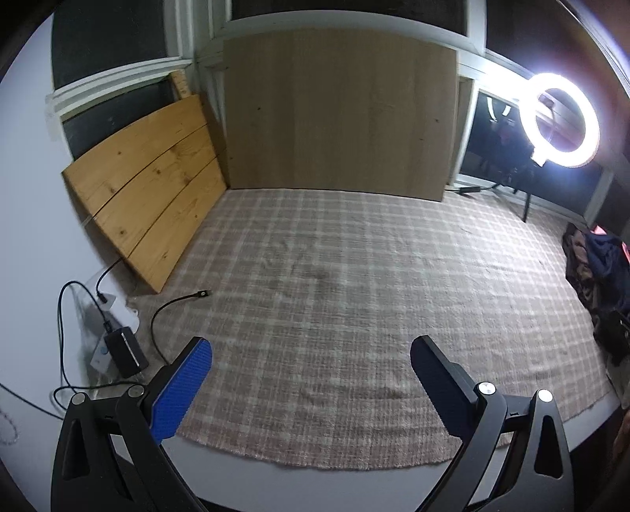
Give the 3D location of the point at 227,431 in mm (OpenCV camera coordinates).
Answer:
(-100, 186, 222)

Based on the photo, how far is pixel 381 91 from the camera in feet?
1.246

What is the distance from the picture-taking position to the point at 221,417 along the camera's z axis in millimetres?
233

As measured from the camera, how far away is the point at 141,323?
310 mm

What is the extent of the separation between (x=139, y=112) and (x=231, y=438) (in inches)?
22.20

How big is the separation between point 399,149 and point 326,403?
48.8cm

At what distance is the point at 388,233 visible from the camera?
0.434 metres

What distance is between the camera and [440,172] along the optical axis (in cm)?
47.5

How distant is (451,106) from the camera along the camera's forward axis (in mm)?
376

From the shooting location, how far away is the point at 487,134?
1.665ft

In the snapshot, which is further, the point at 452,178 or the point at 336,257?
the point at 452,178

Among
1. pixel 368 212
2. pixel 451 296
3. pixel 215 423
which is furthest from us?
pixel 368 212

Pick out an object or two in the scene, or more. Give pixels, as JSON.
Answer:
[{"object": "loose black cable", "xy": [202, 294]}]

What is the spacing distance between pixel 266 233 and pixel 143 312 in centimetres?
26.1

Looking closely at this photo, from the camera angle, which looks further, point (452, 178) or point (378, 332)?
point (452, 178)

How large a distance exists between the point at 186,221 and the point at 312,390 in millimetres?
370

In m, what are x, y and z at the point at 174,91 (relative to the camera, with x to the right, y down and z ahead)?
(-0.299, -0.378, 0.352)

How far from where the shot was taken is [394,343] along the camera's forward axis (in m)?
0.293
